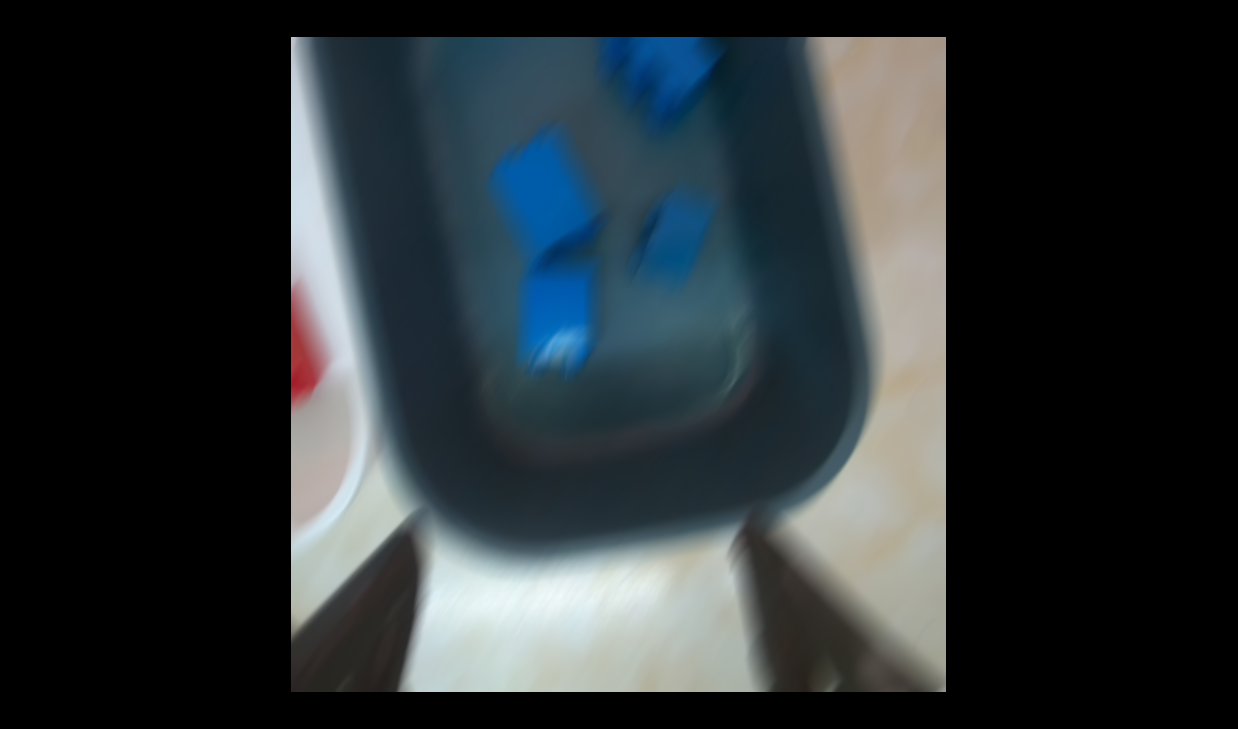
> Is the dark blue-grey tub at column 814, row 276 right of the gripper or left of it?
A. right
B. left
A
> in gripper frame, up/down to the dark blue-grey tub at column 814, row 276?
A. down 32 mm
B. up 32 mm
B
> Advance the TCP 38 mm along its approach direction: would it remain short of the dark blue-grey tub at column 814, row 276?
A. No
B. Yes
B
